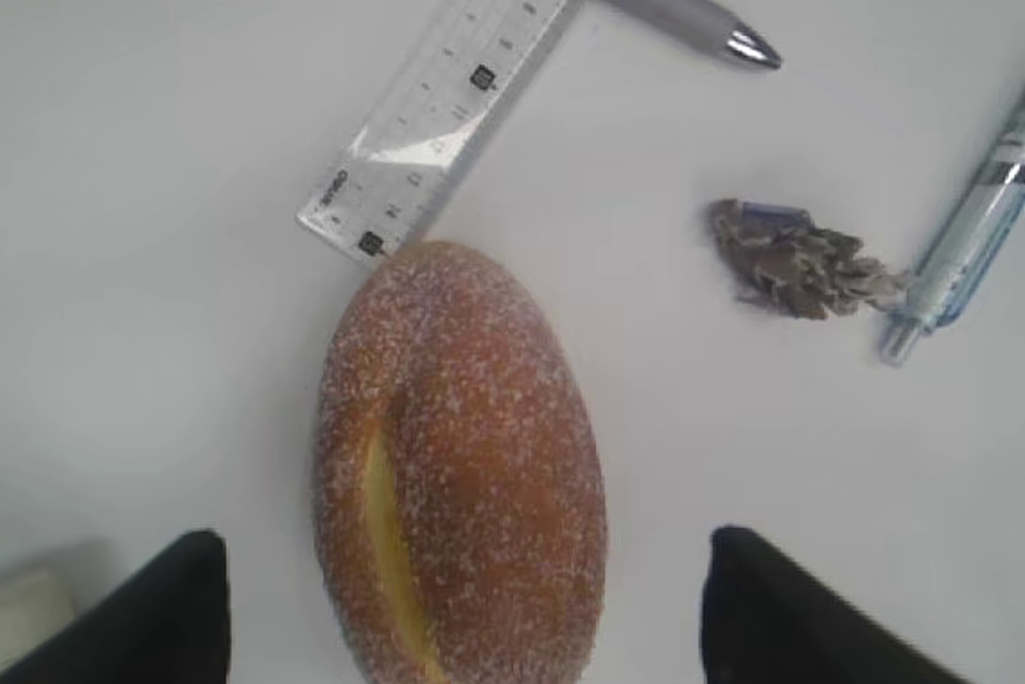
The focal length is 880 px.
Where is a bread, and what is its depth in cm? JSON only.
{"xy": [460, 514], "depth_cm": 16.8}
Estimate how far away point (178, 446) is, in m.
0.223
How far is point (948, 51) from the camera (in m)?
0.235
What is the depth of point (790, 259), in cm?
21.8
